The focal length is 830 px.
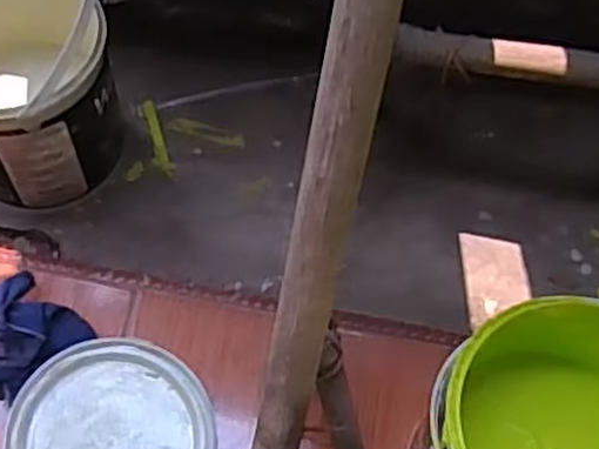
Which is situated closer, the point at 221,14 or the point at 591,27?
the point at 591,27

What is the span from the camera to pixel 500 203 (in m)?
0.907

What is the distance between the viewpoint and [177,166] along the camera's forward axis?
91.7 cm

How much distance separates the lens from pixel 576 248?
34.91 inches

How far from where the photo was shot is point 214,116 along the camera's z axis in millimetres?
949

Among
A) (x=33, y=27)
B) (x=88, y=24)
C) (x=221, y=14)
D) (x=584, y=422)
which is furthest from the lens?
(x=221, y=14)

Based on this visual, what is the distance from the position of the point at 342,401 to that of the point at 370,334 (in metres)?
0.119

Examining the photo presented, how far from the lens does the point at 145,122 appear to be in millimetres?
930

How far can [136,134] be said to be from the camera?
92.1 cm

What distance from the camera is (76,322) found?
749mm

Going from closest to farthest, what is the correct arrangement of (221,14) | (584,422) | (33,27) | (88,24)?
1. (584,422)
2. (88,24)
3. (33,27)
4. (221,14)

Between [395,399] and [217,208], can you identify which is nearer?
[395,399]

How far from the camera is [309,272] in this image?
0.469 m

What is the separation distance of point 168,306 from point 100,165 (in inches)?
7.63

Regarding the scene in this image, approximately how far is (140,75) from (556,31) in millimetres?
451

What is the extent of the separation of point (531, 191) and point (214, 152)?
0.345 m

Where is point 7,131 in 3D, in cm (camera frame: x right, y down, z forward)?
(-26.6, -8.6, 73.3)

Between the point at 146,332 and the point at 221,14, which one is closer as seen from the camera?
the point at 146,332

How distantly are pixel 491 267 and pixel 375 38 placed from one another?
51.2cm

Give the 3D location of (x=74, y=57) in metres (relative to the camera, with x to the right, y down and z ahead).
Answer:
(-0.199, -0.149, 0.720)

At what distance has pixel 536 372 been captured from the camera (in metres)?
0.666

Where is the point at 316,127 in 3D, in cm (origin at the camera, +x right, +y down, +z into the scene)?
(0.8, -5.0, 43.1)

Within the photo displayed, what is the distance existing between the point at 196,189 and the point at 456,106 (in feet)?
1.003
